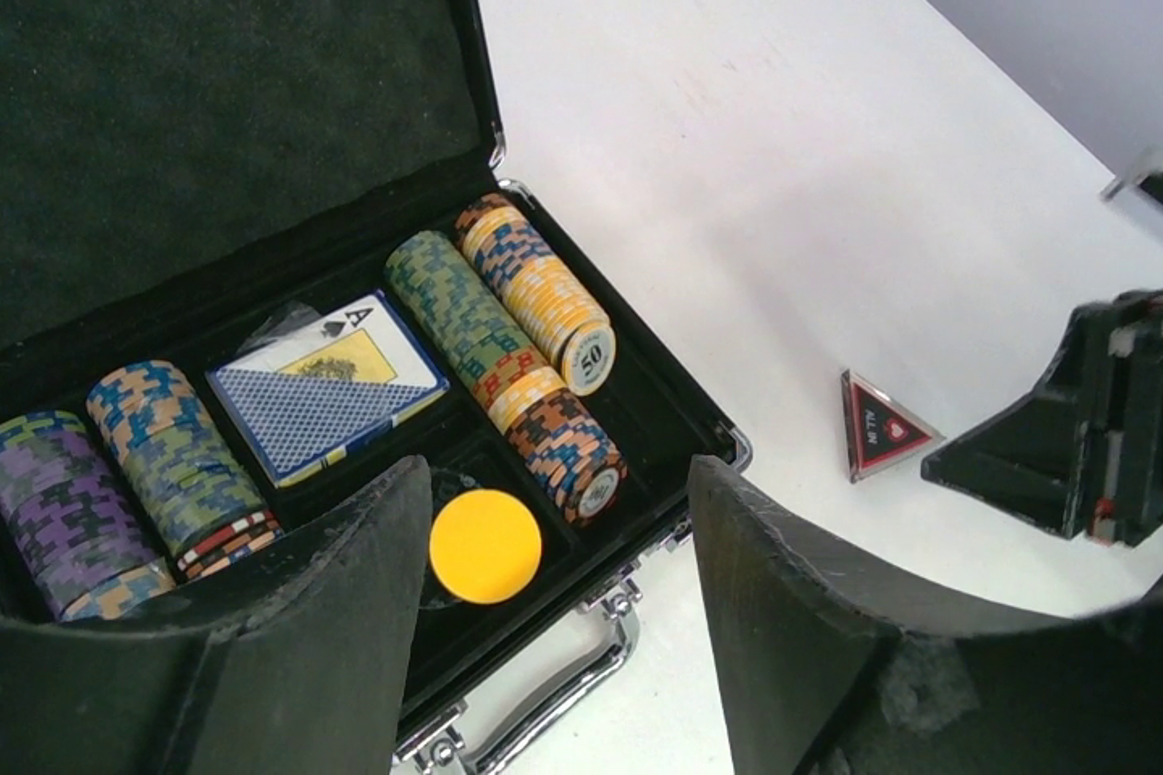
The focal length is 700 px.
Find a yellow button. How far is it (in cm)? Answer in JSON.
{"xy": [485, 532], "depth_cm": 30.8}
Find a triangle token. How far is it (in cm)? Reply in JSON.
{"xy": [889, 435], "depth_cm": 40.5}
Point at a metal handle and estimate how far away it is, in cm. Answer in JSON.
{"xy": [551, 706], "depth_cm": 30.3}
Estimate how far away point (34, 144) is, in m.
0.265
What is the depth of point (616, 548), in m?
0.307
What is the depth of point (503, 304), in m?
0.363
